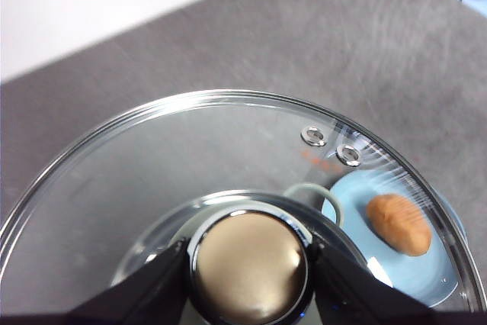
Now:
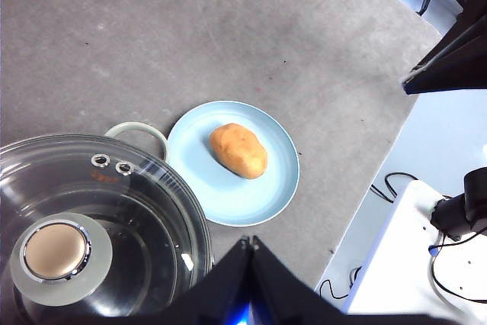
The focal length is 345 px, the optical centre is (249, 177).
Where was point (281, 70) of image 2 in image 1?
[443, 142]
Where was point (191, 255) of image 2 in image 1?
out of view
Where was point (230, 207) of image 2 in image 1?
hidden
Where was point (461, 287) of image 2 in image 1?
out of view
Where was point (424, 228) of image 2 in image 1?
out of view
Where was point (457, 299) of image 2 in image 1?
out of view
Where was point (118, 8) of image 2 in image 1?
[285, 77]
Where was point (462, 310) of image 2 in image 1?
out of view
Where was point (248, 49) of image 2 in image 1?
[406, 118]
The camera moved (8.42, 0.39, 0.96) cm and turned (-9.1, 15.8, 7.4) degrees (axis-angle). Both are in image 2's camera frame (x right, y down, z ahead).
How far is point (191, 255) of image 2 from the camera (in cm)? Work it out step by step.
In image 1: out of view, so can't triangulate
Depth ≈ 34.8 cm
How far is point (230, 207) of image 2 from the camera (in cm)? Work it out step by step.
In image 1: hidden, so can't triangulate
Depth ≈ 49.5 cm
